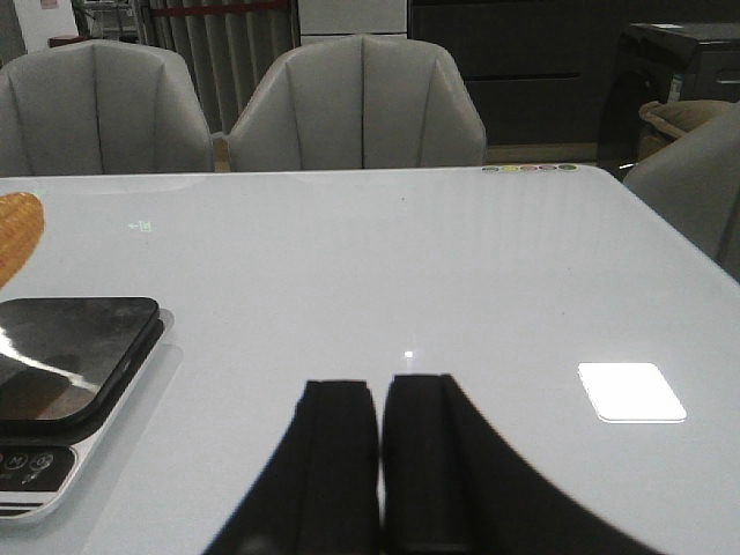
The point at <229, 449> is 0.00 m above the tabletop.
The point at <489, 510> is 0.20 m above the tabletop.
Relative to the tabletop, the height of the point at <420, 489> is 0.19 m.
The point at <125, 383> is 0.03 m above the tabletop.
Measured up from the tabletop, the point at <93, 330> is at 0.04 m.
